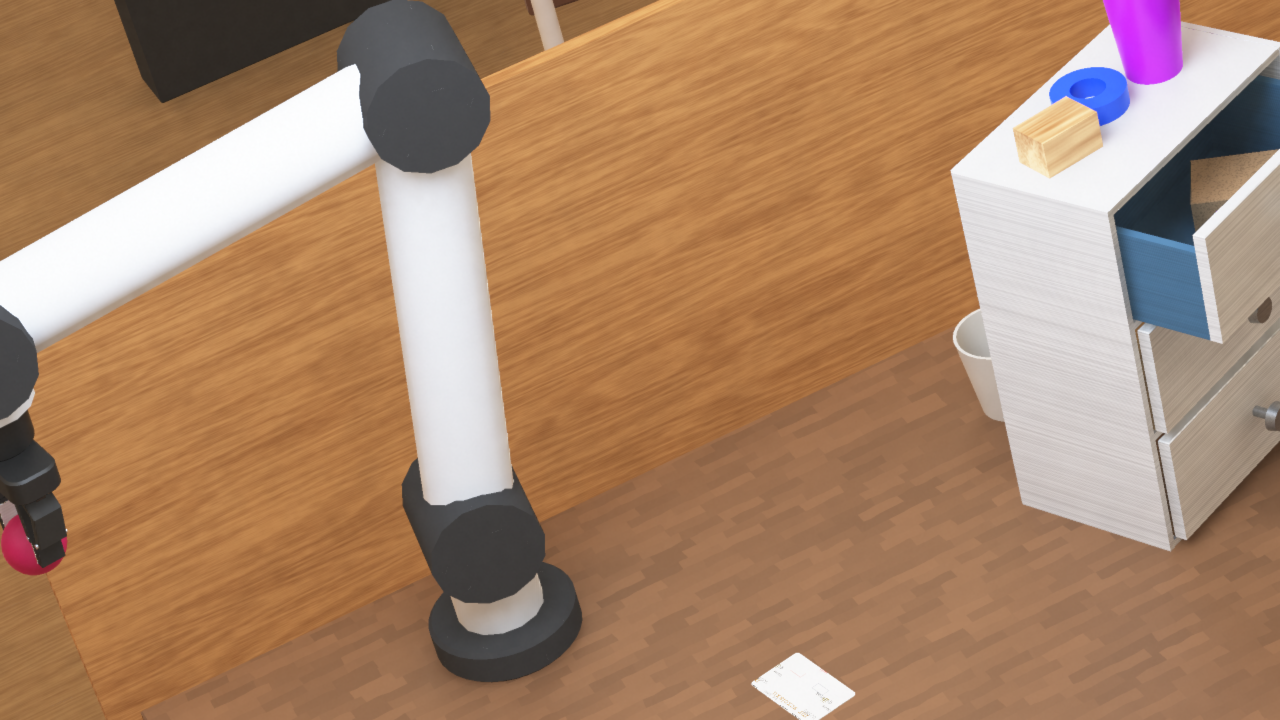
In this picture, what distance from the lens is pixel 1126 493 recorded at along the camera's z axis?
3.30 m

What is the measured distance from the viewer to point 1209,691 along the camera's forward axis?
314.4 cm

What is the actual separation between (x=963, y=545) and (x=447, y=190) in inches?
23.95

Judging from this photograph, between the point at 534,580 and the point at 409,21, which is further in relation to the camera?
the point at 534,580

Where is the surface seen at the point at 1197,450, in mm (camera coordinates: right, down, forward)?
(490, 80, 3273)

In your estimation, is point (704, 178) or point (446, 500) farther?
point (704, 178)

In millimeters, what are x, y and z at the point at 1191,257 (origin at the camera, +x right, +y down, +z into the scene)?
(456, -85, 3078)

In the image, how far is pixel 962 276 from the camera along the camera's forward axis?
13.045ft

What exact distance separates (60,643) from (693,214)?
154.0 centimetres

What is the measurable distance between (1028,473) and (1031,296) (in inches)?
8.57

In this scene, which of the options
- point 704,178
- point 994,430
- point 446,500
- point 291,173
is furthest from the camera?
point 704,178

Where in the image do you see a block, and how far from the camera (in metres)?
(1058, 137), 3.142 metres

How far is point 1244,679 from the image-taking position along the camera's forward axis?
123.88 inches

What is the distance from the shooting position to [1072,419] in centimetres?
328.4

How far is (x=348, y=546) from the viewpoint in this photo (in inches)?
149.58

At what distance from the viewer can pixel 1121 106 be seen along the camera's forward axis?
3.20m

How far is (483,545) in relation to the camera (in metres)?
3.29

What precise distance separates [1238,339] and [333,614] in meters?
1.04
